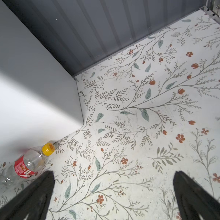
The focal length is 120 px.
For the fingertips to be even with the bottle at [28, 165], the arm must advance 16.1cm.
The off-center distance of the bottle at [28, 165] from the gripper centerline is 21.8cm to the left.
